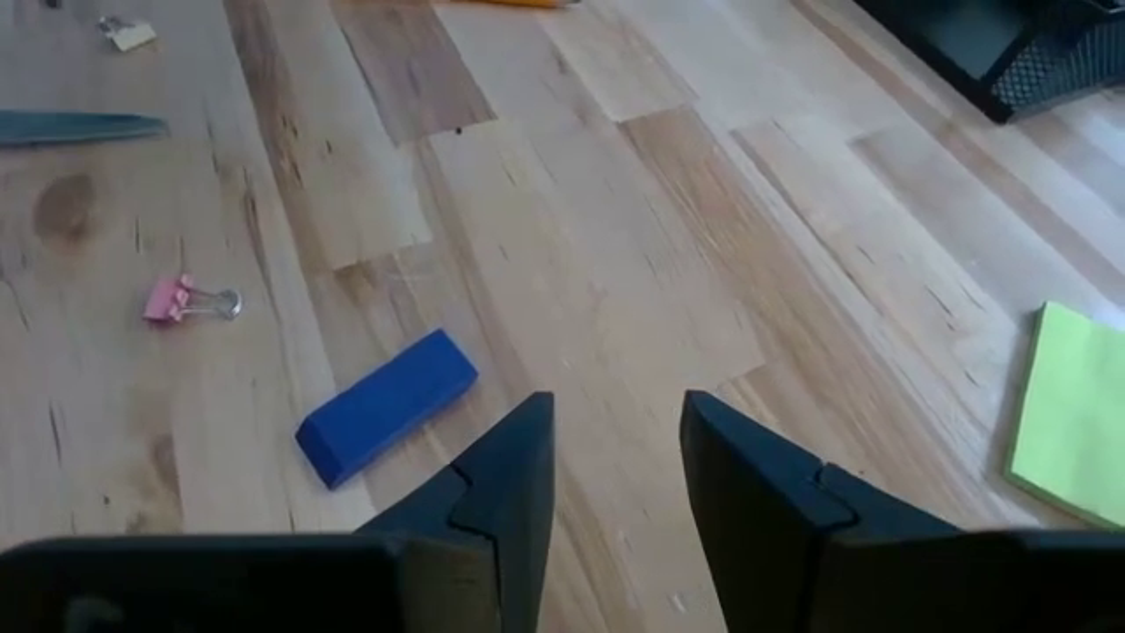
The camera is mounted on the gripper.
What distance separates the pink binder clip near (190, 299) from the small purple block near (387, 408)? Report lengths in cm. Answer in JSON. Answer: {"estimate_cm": 7.7}
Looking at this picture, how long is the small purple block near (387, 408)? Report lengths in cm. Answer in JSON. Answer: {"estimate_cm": 5.0}
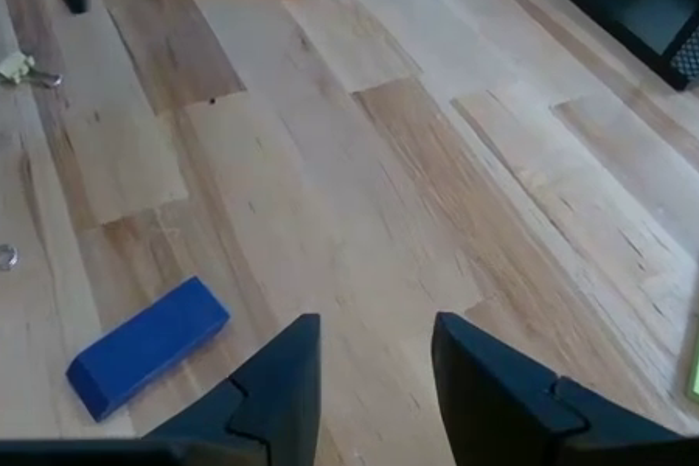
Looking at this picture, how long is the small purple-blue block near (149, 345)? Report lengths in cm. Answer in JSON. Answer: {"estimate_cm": 5.0}
